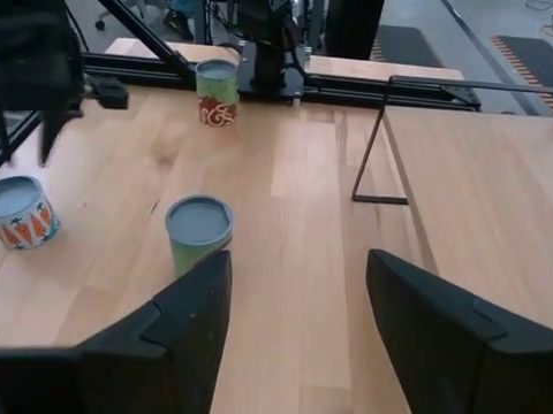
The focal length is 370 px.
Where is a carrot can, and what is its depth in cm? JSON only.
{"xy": [13, 206], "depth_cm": 39.4}
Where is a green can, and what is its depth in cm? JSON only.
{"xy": [216, 70], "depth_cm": 56.4}
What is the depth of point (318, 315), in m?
0.386
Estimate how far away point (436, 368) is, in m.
0.073
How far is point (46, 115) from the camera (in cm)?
36.4
